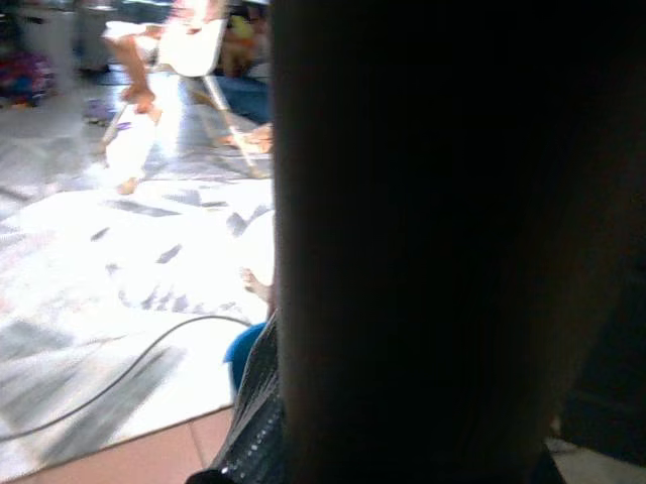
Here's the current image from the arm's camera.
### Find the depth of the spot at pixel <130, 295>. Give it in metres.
The spot at pixel <130, 295> sits about 1.211 metres away.

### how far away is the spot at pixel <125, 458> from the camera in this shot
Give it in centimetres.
82.8 centimetres, roughly.

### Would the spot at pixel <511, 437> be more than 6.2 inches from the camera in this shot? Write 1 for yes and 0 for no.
0

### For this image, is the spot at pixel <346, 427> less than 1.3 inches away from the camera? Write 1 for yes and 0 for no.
0

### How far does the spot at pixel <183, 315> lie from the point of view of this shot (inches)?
Depth: 46.5 inches.

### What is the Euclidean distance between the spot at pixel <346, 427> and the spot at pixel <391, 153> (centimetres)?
I'd say 4.4 centimetres.

